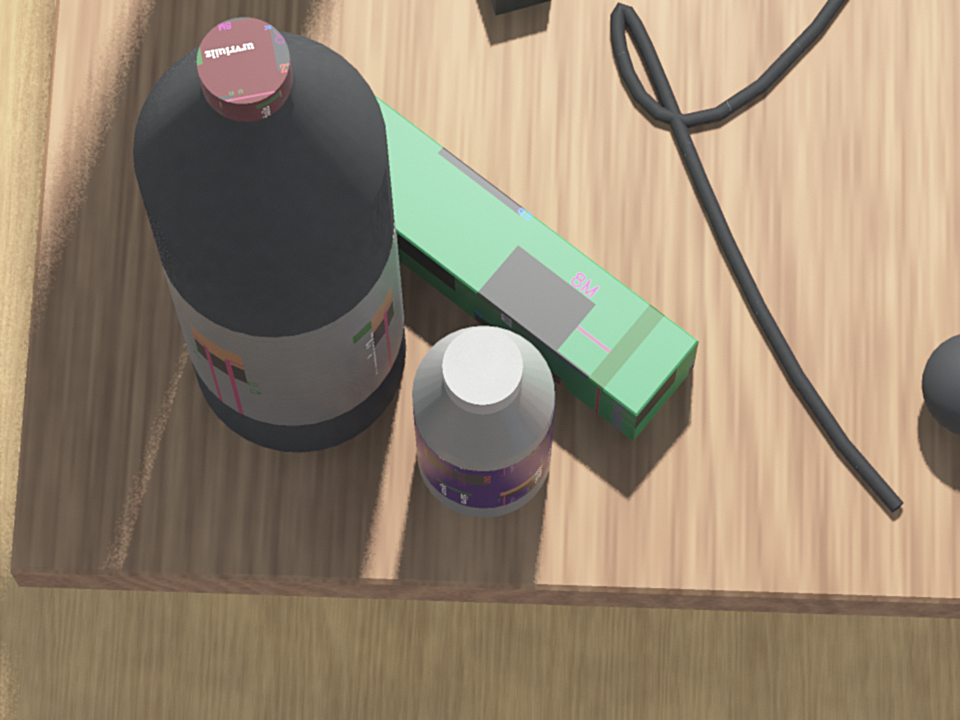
* **measured depth of the box at pixel 531,283:** 1.32 m
* **the bottle at pixel 483,421 depth estimate:** 1.24 m
* **farther from camera (point 42,638 vs point 461,386):** point 42,638
* **3D dist the bottle at pixel 483,421 to the box at pixel 531,283:** 0.10 m
* **distance point 409,281 to point 615,182:** 0.10 m
* **lens-to-point 378,425 distance:** 1.35 m
